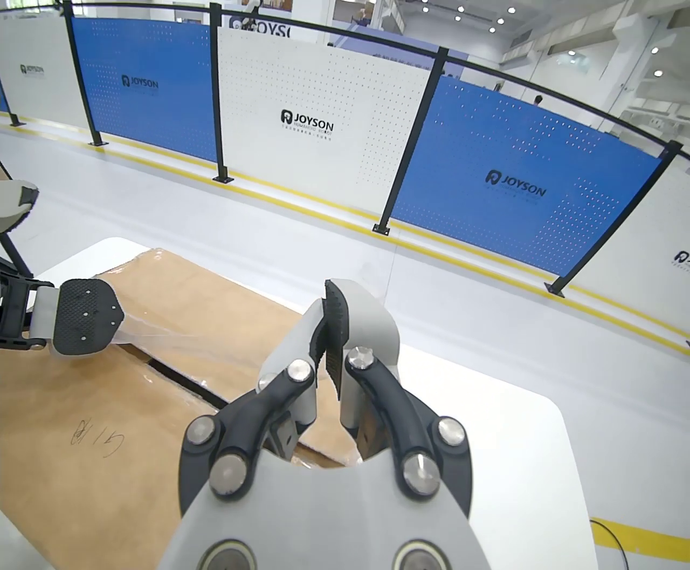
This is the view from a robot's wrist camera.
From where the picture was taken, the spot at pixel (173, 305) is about 0.3 metres away.
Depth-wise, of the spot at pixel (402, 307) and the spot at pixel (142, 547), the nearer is the spot at pixel (142, 547).
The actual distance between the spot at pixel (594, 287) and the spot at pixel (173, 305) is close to 2.8 metres.
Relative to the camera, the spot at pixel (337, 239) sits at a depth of 1.9 metres.
